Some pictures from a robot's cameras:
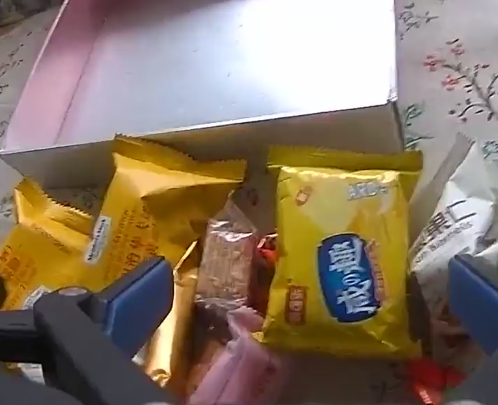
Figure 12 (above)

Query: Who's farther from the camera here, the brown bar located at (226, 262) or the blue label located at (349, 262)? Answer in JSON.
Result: {"answer": "brown bar"}
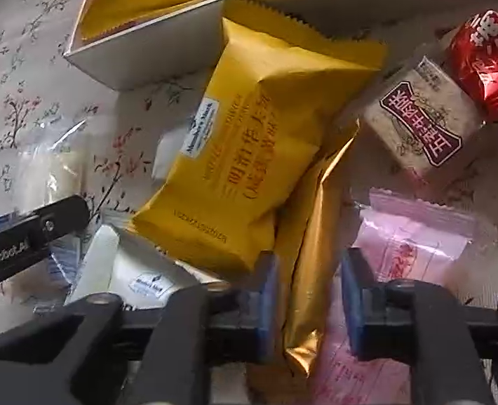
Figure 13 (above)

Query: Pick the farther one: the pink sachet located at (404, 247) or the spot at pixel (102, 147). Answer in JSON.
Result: {"answer": "spot at pixel (102, 147)"}
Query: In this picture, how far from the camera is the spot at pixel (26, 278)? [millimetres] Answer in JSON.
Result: {"answer_mm": 296}
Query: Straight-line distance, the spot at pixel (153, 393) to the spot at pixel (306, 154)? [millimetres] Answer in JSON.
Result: {"answer_mm": 143}
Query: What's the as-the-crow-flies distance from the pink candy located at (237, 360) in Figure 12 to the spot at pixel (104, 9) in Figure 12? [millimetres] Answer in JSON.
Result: {"answer_mm": 337}
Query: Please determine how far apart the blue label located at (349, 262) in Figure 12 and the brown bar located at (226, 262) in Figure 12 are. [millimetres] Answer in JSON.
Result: {"answer_mm": 57}
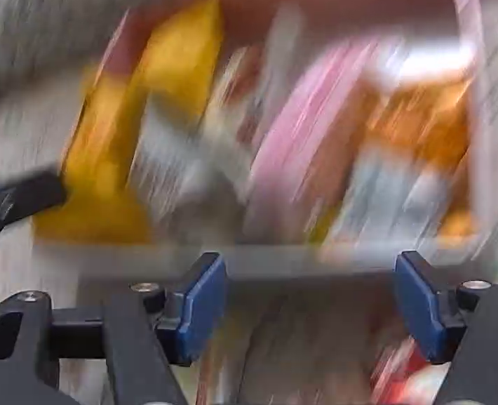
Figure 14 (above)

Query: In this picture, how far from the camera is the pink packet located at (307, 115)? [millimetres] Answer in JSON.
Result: {"answer_mm": 219}
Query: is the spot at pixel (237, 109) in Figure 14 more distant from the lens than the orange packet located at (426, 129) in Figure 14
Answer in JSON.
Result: {"answer": true}
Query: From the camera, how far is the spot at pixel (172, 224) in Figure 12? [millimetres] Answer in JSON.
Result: {"answer_mm": 236}
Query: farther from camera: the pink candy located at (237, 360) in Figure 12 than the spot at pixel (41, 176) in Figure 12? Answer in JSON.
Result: {"answer": false}
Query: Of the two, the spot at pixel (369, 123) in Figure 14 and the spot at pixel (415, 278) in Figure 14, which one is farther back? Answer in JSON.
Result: {"answer": "spot at pixel (369, 123) in Figure 14"}
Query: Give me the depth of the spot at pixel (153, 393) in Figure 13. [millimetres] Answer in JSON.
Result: {"answer_mm": 66}
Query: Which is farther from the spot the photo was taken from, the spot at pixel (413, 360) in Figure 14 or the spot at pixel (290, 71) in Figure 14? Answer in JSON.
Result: {"answer": "spot at pixel (290, 71) in Figure 14"}
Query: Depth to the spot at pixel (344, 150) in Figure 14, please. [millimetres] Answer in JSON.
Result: {"answer_mm": 209}
